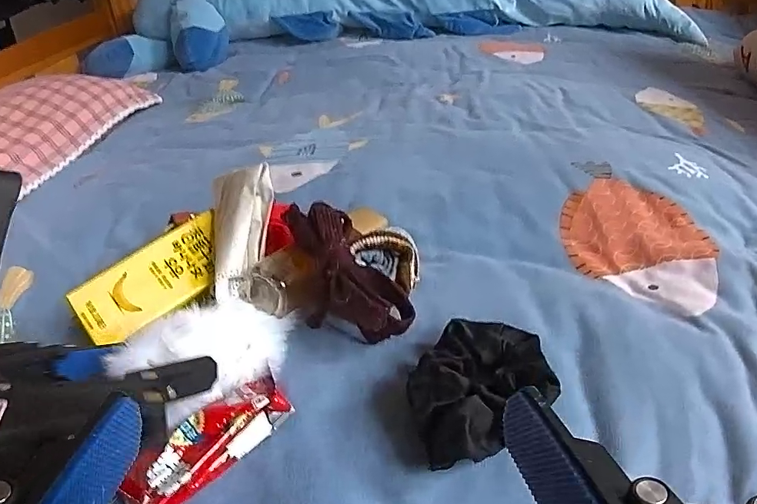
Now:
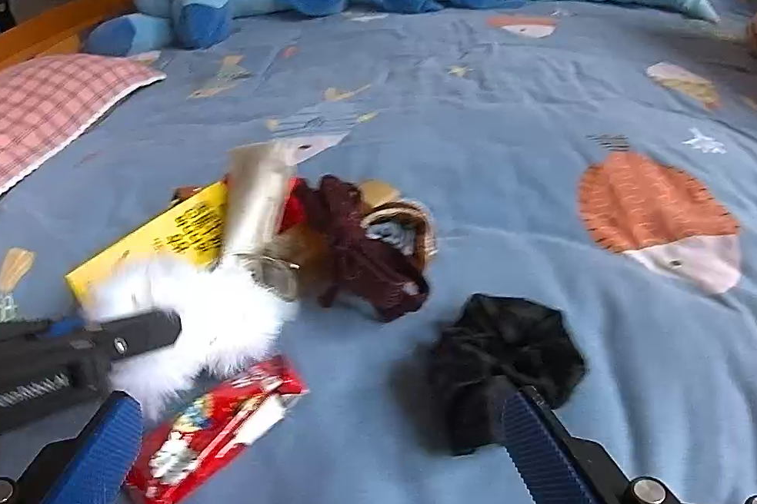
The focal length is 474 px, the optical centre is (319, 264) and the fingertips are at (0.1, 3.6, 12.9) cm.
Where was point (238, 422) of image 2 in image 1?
[229, 438]
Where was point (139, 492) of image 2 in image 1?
[135, 500]
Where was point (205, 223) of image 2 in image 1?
[200, 248]
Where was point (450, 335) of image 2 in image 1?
[429, 357]
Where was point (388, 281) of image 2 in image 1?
[374, 305]
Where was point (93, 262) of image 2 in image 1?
[93, 283]
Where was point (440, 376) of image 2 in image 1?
[418, 397]
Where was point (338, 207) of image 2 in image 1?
[328, 233]
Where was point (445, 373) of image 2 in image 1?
[423, 393]
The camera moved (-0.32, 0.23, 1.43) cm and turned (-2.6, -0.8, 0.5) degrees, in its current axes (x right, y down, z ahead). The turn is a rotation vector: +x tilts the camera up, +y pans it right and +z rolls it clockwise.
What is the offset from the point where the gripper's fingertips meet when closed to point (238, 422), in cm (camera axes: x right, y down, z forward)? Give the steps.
Same point in image 1: (229, 438)
Lens distortion: small
Corrected for the turn = (229, 438) rotated by (2.6, 0.8, -0.5) degrees = (239, 414)
Shift in y = 414 - 422 = -8 px, too small to triangulate
Depth ≈ 20.4 cm
Right of the camera ≈ -3.7 cm
Down from the camera ≈ 7.2 cm
Offset = (right, down, depth) - fingertips = (-3.7, 7.2, 20.4) - (0.1, 3.6, 12.9) = (-3.8, 3.6, 7.5) cm
Would the fingertips close on that exact spot? no
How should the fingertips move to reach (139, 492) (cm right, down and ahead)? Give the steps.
Same point in image 1: (135, 500)
Lens distortion: too large to triangulate
Depth ≈ 18.2 cm
Right of the camera ≈ -8.0 cm
Down from the camera ≈ 10.1 cm
Offset = (right, down, depth) - fingertips = (-8.0, 10.1, 18.2) - (0.1, 3.6, 12.9) = (-8.1, 6.5, 5.3) cm
Would the fingertips close on that exact spot? no
